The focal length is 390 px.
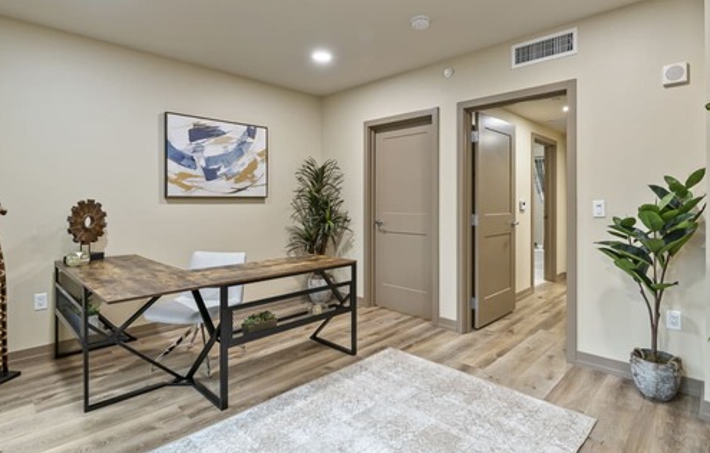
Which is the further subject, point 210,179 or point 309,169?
point 309,169

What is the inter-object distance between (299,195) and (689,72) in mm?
3779

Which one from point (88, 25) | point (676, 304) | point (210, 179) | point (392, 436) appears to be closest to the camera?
point (392, 436)

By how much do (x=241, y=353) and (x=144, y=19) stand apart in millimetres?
2681

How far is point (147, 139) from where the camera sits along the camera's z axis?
3602mm

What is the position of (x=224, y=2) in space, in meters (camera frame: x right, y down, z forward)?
(-0.89, -1.54, 2.62)

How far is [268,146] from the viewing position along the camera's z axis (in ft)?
14.7

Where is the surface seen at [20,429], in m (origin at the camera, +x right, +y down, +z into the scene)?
(-1.79, 1.09, 2.25)

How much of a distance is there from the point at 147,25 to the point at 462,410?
11.5ft

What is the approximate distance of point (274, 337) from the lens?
143 inches

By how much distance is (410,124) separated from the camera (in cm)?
412

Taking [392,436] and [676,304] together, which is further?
[676,304]

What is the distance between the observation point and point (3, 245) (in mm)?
2994

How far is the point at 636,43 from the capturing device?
2544 mm

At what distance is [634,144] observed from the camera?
8.51ft

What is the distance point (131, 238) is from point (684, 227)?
4.13m

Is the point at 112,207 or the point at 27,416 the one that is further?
the point at 112,207

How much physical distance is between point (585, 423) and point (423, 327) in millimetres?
1783

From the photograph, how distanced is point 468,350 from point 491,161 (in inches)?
74.0

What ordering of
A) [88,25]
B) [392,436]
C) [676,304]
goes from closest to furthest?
[392,436] → [676,304] → [88,25]

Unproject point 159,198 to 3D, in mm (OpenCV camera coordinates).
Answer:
(-1808, -271, 3707)

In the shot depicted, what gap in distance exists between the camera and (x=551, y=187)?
587 cm

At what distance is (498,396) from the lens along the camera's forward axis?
2.49 m
